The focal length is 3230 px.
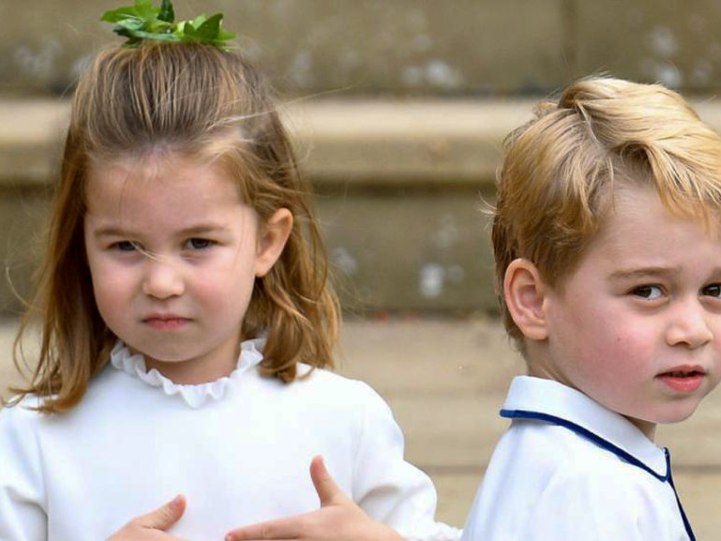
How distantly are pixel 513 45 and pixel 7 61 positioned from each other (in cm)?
180

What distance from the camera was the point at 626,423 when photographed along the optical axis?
495 centimetres

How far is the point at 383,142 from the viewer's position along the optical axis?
11.0m

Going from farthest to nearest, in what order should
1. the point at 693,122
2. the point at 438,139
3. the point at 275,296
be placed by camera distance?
the point at 438,139, the point at 275,296, the point at 693,122

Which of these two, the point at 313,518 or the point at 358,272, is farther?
the point at 358,272

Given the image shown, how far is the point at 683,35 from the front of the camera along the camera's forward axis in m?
11.5

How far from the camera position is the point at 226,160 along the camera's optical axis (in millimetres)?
5435

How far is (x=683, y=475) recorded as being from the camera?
803 cm

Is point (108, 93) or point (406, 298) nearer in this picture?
point (108, 93)

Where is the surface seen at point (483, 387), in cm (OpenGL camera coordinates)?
(36, -35, -952)

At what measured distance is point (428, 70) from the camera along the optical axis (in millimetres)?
11561

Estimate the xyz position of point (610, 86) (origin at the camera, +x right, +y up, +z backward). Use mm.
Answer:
(398, 292, -5123)

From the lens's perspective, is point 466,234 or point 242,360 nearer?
point 242,360

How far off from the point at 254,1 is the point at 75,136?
5.95m

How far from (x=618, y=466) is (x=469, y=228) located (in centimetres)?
642

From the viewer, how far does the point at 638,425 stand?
506cm

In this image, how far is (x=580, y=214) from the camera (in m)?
4.77

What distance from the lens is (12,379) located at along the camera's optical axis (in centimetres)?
980

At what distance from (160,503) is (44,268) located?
0.54m

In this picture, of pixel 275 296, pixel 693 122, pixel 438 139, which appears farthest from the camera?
pixel 438 139

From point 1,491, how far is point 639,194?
131cm

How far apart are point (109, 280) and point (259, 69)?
667 mm

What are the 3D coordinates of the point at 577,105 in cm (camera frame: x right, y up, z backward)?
(34, 26, -508)
